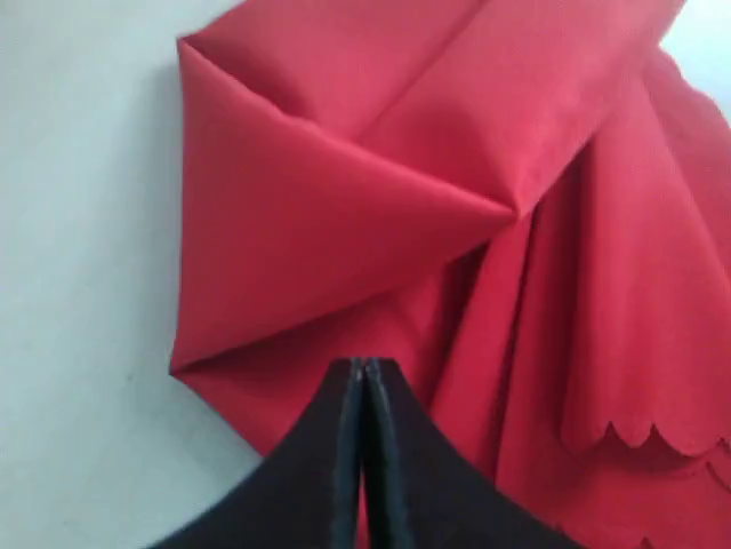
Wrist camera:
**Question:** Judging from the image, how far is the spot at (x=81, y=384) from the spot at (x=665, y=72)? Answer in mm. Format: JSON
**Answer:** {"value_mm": 330}

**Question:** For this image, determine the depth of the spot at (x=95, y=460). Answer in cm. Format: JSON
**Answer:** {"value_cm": 24.5}

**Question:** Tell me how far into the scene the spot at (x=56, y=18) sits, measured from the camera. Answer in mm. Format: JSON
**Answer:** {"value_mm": 284}

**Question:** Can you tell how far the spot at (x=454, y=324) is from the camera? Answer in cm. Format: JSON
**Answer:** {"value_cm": 25.2}

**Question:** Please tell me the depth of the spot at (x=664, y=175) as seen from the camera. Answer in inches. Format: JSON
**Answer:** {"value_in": 9.9}

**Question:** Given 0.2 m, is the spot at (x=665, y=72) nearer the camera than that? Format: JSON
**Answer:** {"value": false}

